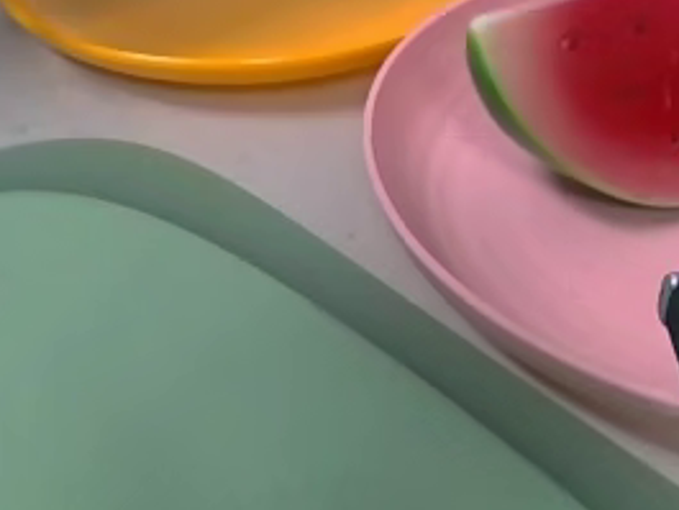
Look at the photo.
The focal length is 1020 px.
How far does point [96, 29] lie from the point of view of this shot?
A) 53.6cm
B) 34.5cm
B
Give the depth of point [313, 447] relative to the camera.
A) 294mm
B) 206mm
B
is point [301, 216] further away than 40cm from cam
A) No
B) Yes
A
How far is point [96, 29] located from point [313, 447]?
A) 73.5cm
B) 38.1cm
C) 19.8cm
C
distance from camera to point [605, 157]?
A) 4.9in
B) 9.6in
B
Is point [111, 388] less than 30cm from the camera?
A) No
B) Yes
B
